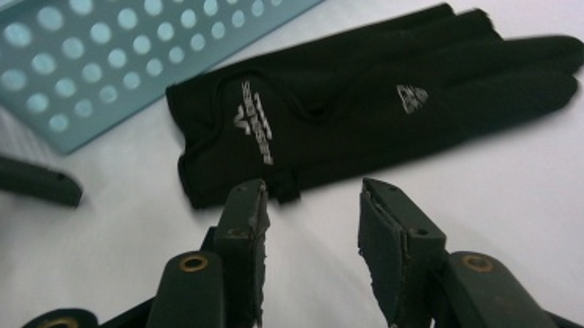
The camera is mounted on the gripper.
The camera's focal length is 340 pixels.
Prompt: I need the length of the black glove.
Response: 209 millimeters.

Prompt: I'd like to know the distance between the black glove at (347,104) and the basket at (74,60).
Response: 141 millimeters.

